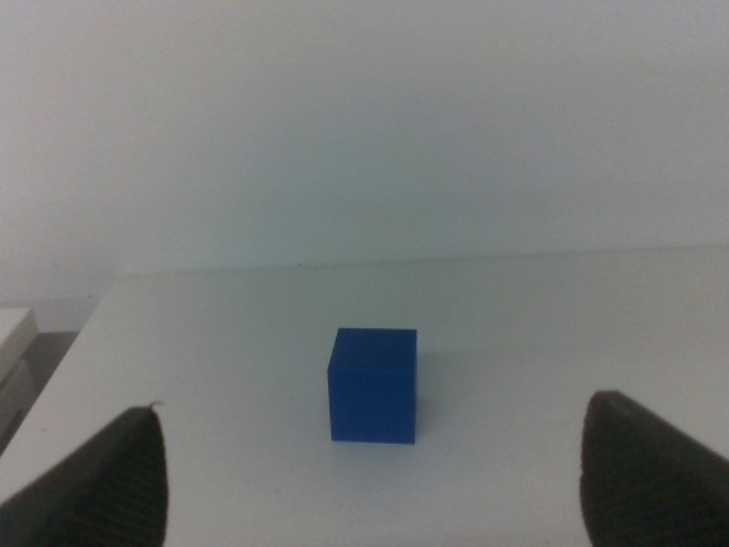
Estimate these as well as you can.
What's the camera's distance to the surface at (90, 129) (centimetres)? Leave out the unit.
58
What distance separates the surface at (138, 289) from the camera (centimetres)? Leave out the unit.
61
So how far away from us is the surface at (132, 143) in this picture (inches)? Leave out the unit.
23
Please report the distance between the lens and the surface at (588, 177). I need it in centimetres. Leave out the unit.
61
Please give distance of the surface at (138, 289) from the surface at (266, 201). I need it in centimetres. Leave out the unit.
14
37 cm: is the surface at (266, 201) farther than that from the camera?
Yes.
